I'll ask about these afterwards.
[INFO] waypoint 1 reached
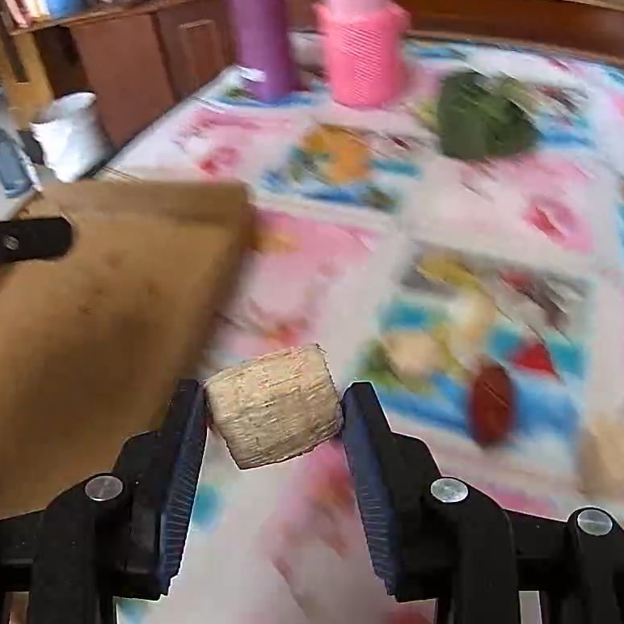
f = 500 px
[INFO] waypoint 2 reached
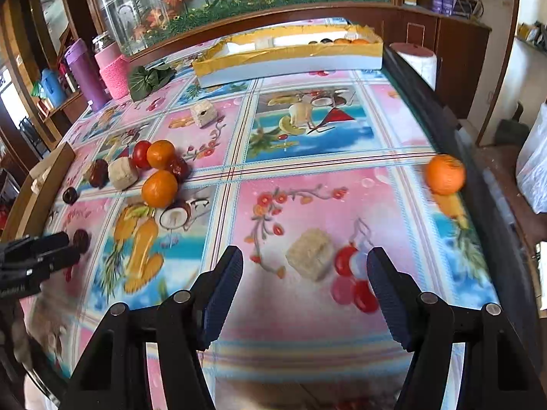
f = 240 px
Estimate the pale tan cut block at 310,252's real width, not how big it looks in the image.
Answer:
approximately 31 mm
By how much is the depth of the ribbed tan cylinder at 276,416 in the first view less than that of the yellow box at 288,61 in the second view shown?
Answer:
194 mm
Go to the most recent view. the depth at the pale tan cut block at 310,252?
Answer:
approximately 149 mm
